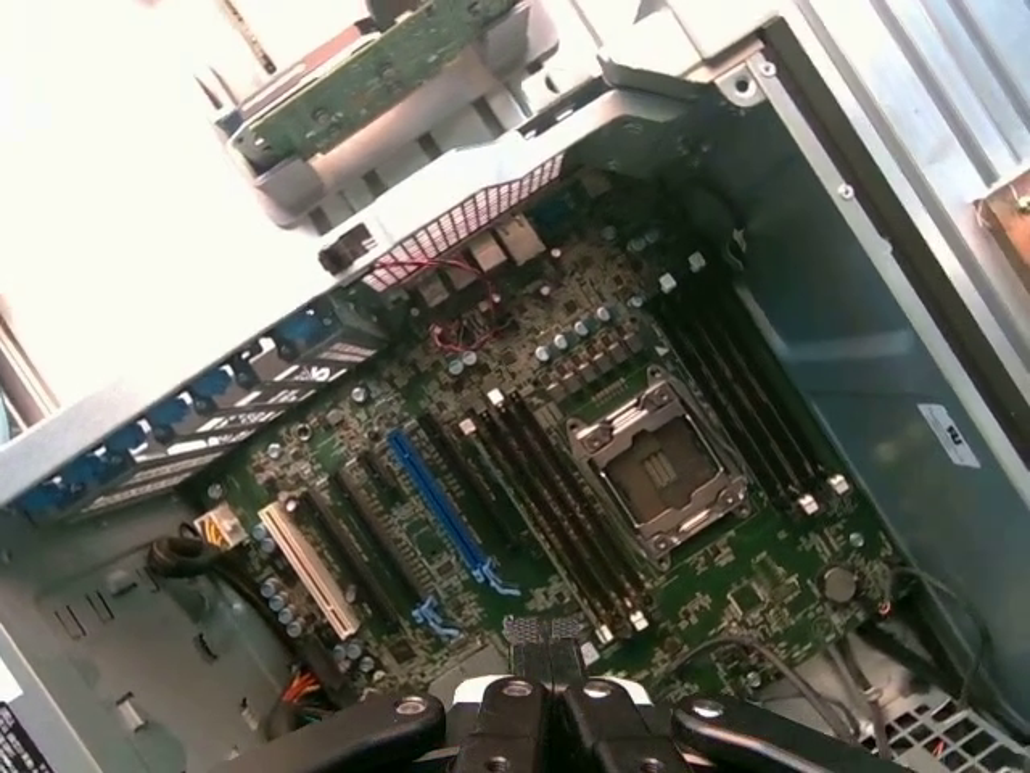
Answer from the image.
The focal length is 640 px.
Query: I'm about to grab the motherboard at pixel x=576, y=438. How wide is it?
[A] 31.3 cm
[B] 121.1 cm
[C] 61.6 cm
[D] 238.2 cm
Result: [A]
Query: Looking at this photo, what's the depth of the motherboard at pixel x=576, y=438?
[A] 159.0 cm
[B] 36.4 cm
[C] 17.4 cm
[D] 76.1 cm
Result: [B]
